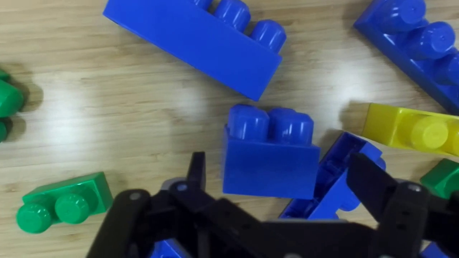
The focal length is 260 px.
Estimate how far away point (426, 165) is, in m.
0.247
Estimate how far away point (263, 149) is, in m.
0.168
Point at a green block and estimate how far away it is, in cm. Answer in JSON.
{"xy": [72, 199], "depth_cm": 19.8}
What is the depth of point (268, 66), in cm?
19.0
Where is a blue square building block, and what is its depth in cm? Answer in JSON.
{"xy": [270, 162], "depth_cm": 17.0}
